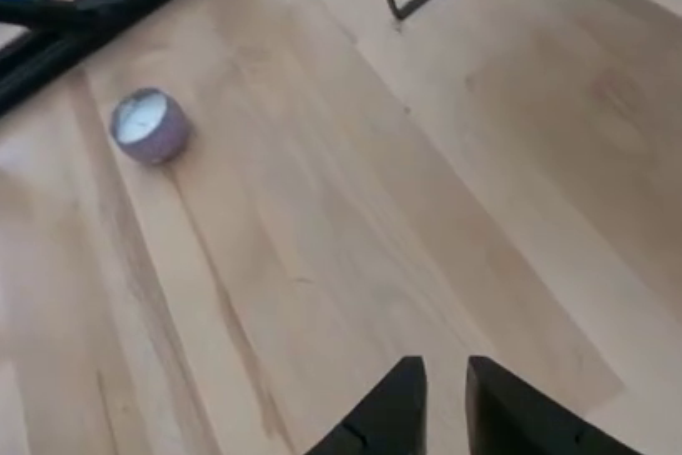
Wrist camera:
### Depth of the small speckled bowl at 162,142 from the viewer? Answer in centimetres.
Maybe 44.9 centimetres.

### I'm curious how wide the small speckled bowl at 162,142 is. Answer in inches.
2.6 inches, roughly.

